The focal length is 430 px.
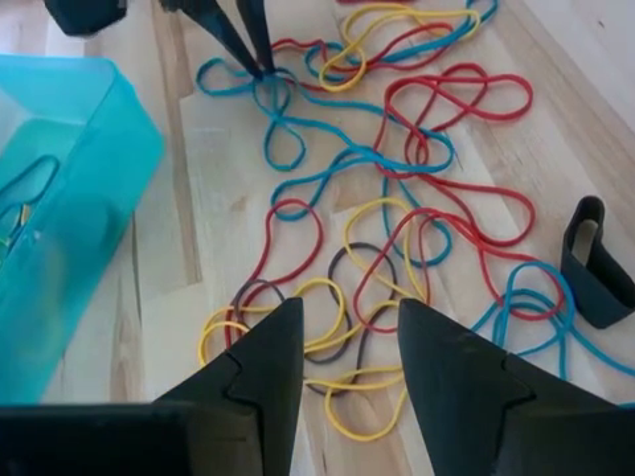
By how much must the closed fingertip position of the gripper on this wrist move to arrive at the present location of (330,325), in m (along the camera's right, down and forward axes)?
(-0.002, 0.026, 0.115)

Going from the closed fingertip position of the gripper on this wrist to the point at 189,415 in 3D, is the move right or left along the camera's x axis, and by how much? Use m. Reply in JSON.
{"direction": "left", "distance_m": 0.019}

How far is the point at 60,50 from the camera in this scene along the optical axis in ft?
1.309

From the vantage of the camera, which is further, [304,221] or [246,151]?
[246,151]

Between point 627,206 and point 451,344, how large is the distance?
0.188 metres

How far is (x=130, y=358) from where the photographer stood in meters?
0.248

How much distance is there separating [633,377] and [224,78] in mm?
307

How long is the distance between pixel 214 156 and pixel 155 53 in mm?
136

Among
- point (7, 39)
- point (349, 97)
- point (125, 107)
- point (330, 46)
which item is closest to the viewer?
point (125, 107)

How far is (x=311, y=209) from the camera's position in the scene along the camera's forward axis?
25.6cm

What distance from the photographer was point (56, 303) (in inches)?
9.86

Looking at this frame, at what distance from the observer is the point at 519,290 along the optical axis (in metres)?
0.207

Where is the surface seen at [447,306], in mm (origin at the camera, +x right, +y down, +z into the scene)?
(65, 34, 213)

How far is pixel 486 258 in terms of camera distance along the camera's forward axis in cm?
21.8

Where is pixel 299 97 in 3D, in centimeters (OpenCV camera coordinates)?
(-1.2, -9.7, 29.5)

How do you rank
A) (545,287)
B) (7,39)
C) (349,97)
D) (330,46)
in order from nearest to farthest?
(545,287) → (349,97) → (330,46) → (7,39)

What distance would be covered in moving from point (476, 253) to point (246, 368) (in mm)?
179

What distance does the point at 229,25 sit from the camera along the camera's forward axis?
26.9cm

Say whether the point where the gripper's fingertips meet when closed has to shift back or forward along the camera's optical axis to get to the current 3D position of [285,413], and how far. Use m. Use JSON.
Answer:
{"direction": "back", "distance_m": 0.034}

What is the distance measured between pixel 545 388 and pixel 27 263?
25.0cm

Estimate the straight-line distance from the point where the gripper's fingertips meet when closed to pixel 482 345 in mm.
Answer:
38

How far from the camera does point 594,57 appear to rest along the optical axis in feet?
0.815

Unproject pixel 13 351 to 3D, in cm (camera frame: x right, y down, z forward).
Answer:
(-16.7, 6.2, 23.1)

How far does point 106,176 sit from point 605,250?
27.1 centimetres

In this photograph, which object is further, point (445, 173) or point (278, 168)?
point (278, 168)

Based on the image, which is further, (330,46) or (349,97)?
(330,46)

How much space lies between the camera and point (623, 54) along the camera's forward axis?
24.4 cm
